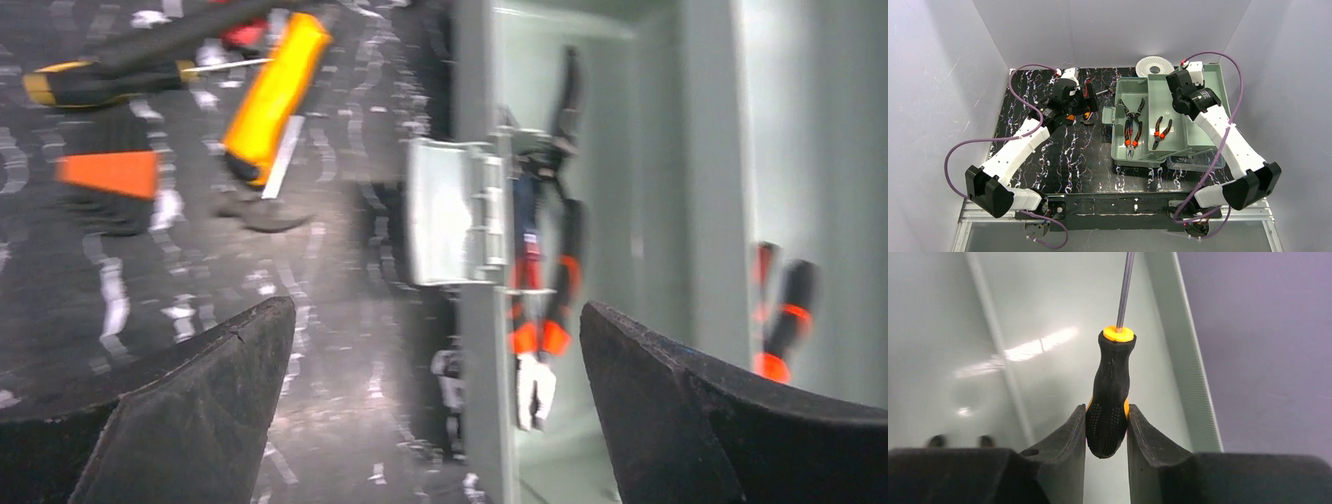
Prompt: Roughly how far is the black-and-yellow screwdriver at pixel (109, 74) from the orange block at pixel (109, 171) in the actual scene? Measure in meters. Digits only.
Response: 0.059

Prompt: Roughly how far is the spot at pixel (390, 494) from the spot at pixel (352, 69) in the actual scene? Measure in meters. Digits only.
Response: 0.330

Prompt: Roughly how far is the spot at pixel (293, 39) from the spot at pixel (112, 5) in the actual scene? Measure in meters. Digits only.
Response: 0.115

